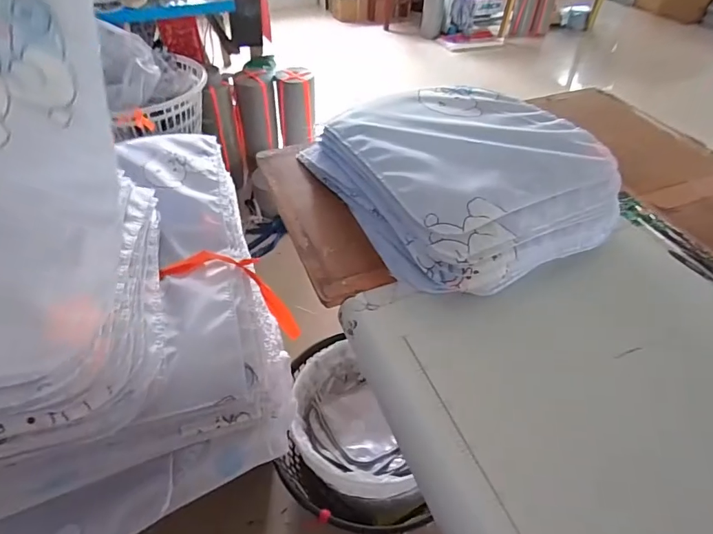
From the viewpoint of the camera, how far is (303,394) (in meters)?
1.136

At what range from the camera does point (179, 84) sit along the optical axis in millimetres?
1465

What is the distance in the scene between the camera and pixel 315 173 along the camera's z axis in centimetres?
77.8

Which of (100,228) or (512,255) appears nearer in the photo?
(100,228)

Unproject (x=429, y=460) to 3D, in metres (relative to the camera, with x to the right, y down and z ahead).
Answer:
(0.076, 0.199, 0.449)

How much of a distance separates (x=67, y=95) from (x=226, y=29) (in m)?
1.945

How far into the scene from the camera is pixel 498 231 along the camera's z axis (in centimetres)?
54.1

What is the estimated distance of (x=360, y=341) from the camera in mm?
561

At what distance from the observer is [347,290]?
0.601m

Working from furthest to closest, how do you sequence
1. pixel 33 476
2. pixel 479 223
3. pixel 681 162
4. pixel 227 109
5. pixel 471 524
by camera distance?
pixel 227 109 → pixel 681 162 → pixel 33 476 → pixel 479 223 → pixel 471 524

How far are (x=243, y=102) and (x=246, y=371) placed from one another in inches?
59.49

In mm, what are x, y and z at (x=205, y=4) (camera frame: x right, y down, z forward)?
(-572, -993, 1646)

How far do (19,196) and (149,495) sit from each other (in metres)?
0.494

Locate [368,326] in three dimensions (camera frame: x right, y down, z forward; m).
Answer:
(0.015, 0.076, 0.558)

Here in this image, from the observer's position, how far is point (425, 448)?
1.502ft

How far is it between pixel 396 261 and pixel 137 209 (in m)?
0.400

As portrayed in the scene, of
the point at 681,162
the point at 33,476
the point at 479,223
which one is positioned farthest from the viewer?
the point at 681,162

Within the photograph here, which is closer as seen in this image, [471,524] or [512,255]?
[471,524]

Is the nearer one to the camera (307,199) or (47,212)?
(47,212)

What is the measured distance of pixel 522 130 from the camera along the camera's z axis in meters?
0.679

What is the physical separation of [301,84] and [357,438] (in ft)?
4.689

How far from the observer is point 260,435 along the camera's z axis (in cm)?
80.2

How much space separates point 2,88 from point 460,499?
1.872 feet
